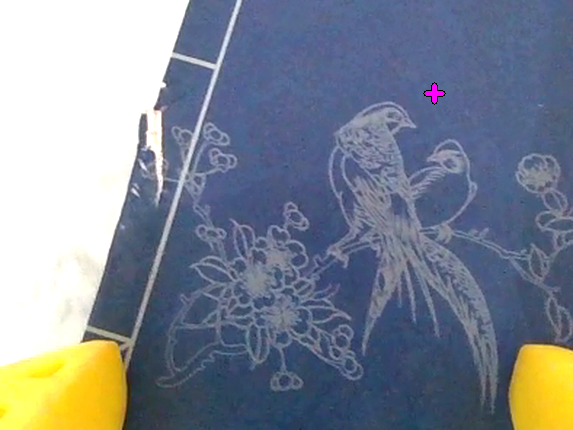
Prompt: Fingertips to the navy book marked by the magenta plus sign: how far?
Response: 5.3 cm, roughly.

